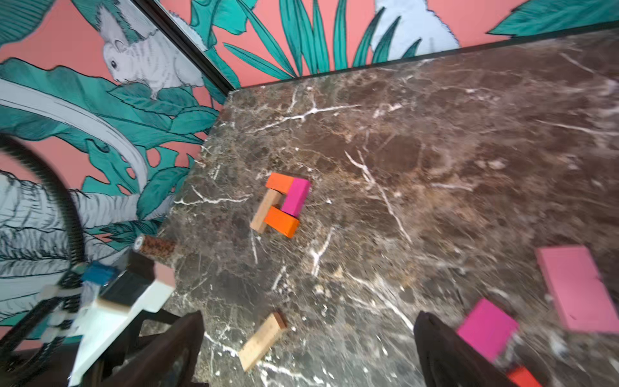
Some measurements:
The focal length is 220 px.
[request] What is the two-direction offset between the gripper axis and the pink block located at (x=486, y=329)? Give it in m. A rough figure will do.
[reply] Right by 0.16m and down by 0.10m.
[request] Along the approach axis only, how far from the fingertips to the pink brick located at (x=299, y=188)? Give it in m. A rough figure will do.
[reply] 0.27m.
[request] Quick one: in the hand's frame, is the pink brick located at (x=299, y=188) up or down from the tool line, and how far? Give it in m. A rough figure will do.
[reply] Down by 0.06m.
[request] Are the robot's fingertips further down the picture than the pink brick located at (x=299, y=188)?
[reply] Yes.
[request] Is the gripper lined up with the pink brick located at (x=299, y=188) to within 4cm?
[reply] No.
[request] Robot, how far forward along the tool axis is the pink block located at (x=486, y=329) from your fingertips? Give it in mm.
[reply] 63mm.
